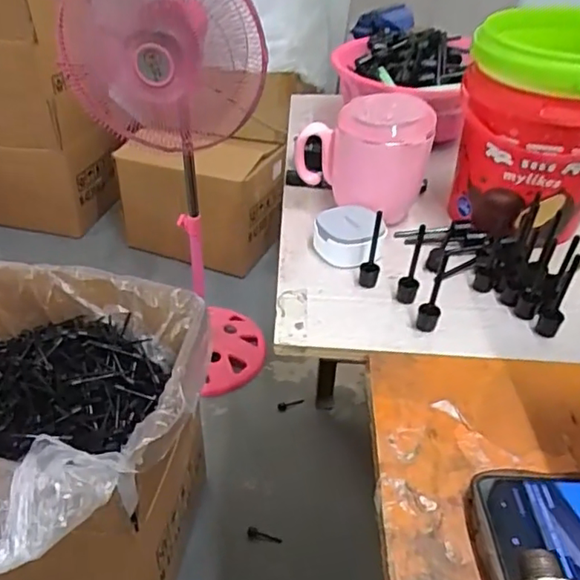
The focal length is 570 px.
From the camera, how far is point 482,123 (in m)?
0.476

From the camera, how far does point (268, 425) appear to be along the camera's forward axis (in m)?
1.234

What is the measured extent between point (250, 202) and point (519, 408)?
1243 millimetres

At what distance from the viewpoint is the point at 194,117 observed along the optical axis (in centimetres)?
107.4

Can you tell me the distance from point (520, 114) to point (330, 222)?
0.156m

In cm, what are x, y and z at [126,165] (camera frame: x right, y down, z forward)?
(-43.5, -32.7, 148.7)

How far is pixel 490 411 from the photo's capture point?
36.3 centimetres

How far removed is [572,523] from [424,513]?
0.068 m

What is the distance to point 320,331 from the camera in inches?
16.26

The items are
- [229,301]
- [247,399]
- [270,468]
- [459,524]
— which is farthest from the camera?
[229,301]

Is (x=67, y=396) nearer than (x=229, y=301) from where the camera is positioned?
Yes

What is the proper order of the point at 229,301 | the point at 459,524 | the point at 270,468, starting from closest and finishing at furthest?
the point at 459,524 < the point at 270,468 < the point at 229,301

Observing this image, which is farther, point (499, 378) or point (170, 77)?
point (170, 77)

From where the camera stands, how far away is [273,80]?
149.2 cm

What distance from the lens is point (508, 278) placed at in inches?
17.81

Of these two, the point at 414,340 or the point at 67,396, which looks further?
the point at 67,396

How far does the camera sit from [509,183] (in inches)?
18.83

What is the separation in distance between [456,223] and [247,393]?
87.3 cm

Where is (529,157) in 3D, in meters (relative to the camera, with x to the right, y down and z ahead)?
(0.176, -0.098, 0.458)

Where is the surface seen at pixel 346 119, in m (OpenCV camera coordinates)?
(0.046, -0.146, 0.510)

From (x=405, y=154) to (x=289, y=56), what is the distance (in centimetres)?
115.6

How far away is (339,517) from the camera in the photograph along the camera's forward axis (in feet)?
3.397

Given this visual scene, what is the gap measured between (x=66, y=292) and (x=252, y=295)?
2.391 ft
